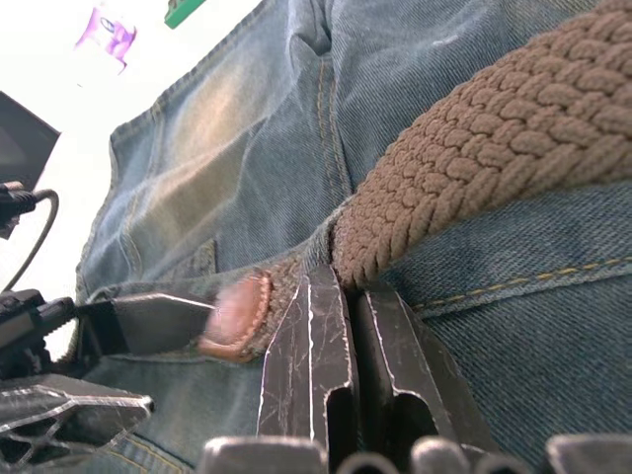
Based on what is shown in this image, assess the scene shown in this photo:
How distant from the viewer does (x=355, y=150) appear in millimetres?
146

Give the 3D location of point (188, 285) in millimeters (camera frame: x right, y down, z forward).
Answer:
(-62, 24, 187)

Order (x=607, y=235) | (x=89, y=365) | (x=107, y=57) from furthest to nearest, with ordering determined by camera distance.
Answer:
(x=107, y=57)
(x=89, y=365)
(x=607, y=235)

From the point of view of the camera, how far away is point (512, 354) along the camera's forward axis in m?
0.087

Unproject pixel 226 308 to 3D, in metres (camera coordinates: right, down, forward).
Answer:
(-0.033, 0.027, 0.144)

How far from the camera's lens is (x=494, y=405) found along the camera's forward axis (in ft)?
0.282

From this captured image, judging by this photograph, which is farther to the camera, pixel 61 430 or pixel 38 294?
pixel 38 294

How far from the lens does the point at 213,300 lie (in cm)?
15.7

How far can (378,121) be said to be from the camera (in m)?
0.141

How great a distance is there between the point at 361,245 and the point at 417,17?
0.125m

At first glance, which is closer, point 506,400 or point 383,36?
point 506,400

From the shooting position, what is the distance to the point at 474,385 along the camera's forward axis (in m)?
0.090

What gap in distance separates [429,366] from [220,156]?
7.51 inches

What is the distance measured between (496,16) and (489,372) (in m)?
0.113

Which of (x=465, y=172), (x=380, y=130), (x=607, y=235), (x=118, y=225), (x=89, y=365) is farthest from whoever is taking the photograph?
(x=118, y=225)

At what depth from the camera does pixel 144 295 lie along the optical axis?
172 mm

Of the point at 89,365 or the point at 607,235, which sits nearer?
the point at 607,235

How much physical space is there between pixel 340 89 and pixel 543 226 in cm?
9.9

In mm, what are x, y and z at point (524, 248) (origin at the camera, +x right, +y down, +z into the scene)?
(50, 3, 93)

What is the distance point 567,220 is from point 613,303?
2.0 centimetres

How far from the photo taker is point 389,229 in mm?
73

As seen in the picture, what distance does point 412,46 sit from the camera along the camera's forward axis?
14.9cm

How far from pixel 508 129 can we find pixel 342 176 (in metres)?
0.090
